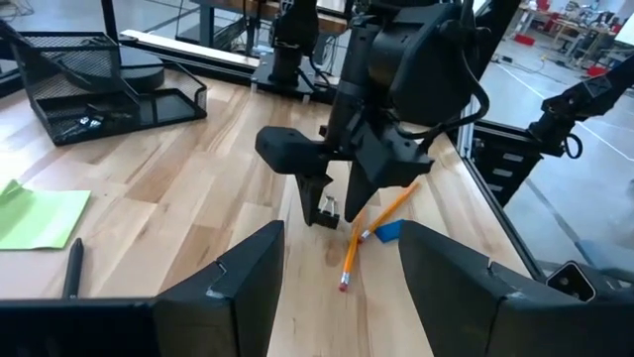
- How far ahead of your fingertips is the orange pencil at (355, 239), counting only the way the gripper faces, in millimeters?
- ~230 millimeters.
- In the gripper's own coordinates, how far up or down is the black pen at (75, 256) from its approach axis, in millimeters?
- Down 102 millimeters.
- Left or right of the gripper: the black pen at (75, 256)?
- Left.
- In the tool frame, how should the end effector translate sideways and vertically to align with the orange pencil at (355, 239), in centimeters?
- Right 3.1 centimeters; down 13.5 centimeters.
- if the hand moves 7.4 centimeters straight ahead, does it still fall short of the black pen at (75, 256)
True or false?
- True.
